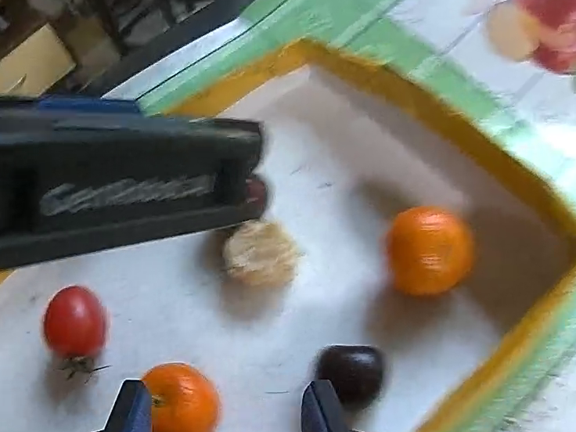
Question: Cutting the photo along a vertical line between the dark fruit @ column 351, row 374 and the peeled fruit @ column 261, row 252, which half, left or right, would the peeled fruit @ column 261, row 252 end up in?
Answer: left

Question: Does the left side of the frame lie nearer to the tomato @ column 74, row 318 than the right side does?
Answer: yes

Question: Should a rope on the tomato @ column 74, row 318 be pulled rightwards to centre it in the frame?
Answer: yes

